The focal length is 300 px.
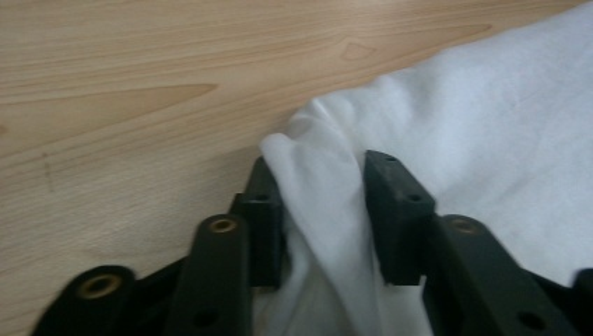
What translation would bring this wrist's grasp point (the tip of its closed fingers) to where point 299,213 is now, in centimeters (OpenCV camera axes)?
(-0.9, 0.5, -2.7)

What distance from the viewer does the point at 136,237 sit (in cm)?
9.5

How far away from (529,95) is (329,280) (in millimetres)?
167

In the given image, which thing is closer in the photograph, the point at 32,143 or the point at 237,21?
the point at 32,143

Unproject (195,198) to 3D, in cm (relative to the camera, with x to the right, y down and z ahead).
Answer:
(-3.5, 1.0, 10.4)

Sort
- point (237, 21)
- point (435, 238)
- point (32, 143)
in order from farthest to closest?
point (237, 21) → point (32, 143) → point (435, 238)

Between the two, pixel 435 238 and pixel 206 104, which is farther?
pixel 206 104

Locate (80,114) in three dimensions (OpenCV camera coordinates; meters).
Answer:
(-0.078, -0.020, 0.109)

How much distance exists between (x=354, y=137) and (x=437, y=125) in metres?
0.045

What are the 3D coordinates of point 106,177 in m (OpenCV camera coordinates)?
(-0.064, 0.003, 0.101)

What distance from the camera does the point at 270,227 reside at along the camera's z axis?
77mm

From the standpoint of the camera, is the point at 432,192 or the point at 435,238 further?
the point at 432,192

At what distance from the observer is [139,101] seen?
0.115 meters

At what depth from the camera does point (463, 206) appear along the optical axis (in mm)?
120

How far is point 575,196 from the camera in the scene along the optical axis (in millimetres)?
140

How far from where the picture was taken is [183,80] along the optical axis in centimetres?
12.3

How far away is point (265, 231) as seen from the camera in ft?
0.254

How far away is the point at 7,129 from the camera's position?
101 mm

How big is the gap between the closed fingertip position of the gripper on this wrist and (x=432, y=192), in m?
0.043

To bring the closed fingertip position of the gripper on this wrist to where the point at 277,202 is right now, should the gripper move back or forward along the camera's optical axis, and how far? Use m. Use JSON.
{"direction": "back", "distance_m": 0.032}

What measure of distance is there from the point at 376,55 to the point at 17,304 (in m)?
0.166

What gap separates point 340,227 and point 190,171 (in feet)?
0.186

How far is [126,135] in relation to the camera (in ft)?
0.357

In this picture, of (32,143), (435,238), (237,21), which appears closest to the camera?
(435,238)

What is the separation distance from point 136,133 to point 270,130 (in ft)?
0.162

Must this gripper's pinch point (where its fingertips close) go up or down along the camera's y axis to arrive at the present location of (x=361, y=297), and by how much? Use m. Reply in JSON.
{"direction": "down", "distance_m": 0.028}

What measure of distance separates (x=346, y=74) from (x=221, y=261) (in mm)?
110
